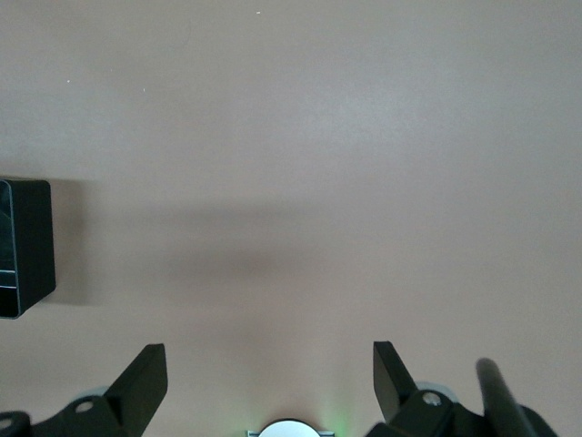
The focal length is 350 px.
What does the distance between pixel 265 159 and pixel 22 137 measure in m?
0.459

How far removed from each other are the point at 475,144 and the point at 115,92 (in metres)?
0.650

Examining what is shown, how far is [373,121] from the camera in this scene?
621 mm

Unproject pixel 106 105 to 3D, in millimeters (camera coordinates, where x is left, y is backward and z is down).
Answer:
(339, -635, -209)

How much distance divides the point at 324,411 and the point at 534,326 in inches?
17.84

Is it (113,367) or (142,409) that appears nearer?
(142,409)

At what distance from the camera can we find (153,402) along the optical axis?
0.447ft

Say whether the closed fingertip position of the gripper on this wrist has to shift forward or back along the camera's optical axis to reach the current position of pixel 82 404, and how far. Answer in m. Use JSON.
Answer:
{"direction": "back", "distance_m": 0.061}

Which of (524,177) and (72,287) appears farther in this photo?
(72,287)

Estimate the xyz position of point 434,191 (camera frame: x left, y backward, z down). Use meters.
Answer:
(-0.257, -0.639, -0.051)

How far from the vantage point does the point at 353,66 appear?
605 mm

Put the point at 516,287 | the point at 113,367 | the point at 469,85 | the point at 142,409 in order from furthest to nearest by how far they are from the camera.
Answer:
the point at 113,367, the point at 516,287, the point at 469,85, the point at 142,409

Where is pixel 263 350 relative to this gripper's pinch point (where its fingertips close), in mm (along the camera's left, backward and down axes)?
(50, -550, 205)

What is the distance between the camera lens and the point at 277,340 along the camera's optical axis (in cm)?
70.8

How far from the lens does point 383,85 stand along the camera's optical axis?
0.608 metres

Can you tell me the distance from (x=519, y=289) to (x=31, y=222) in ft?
2.970

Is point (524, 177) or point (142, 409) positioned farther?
point (524, 177)

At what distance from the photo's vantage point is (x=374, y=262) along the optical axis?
2.195ft

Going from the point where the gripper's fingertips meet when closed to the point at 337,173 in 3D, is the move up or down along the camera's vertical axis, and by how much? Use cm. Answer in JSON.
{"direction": "up", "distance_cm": 14.4}

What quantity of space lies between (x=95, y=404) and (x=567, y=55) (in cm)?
78.3

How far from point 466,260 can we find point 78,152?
756 millimetres

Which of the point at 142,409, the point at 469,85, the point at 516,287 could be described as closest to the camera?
the point at 142,409

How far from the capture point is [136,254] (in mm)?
687

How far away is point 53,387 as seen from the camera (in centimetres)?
75.2

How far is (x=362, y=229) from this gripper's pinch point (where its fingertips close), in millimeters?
515

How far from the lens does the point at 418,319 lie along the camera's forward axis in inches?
27.04

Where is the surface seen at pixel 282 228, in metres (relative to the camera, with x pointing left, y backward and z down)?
(0.021, -0.664, 0.017)
